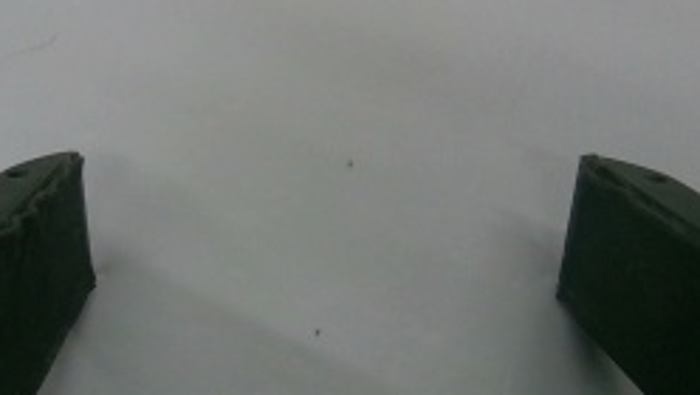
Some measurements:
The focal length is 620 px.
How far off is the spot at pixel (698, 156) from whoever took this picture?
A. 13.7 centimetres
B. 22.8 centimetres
A
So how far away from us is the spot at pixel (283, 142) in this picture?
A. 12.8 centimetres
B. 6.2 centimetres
A
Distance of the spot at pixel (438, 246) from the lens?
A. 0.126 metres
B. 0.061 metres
A
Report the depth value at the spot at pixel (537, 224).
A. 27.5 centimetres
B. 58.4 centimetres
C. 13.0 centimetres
C
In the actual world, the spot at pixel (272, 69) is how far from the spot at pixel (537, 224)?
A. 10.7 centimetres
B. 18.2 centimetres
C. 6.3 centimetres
C
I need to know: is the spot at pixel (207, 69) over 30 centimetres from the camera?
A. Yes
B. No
B
